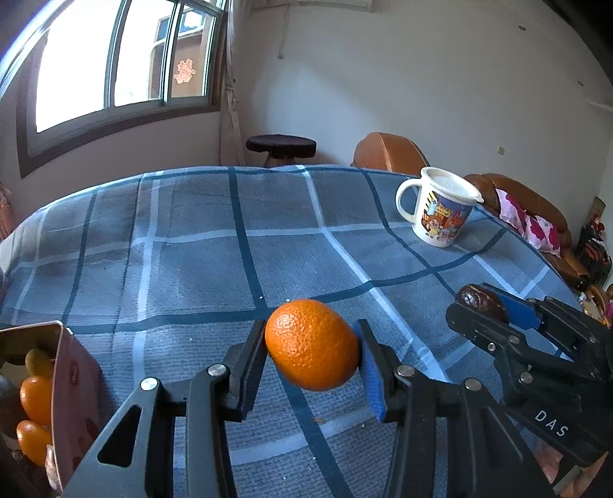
what is distance of pixel (269, 136) to the camera
A: 2.899 m
B: 1.943 m
C: 1.302 m
B
Does the camera see pixel (315, 431) from a shorter distance than pixel (407, 184)?
A: No
B: Yes
B
Based on this photo, what's the distance between pixel (213, 304) and pixel (407, 184)?
A: 0.295 m
B: 0.647 m
A
How far back from the lens is pixel (123, 303)?
A: 0.766 m
B: 0.350 m
C: 0.160 m
D: 1.675 m
C
How far from the camera would you say pixel (213, 304) is?
A: 0.063 m
B: 0.180 m
C: 0.127 m
D: 0.089 m
B
Can you tell how far pixel (159, 284) is from the camera?
A: 0.114 m
B: 0.180 m
B
Camera-to-pixel (179, 349) range?
A: 0.142 m
B: 0.209 m
A
From pixel (123, 303), how far is pixel (179, 349)?
A: 0.010 m
B: 0.080 m
C: 0.040 m
D: 0.020 m
B
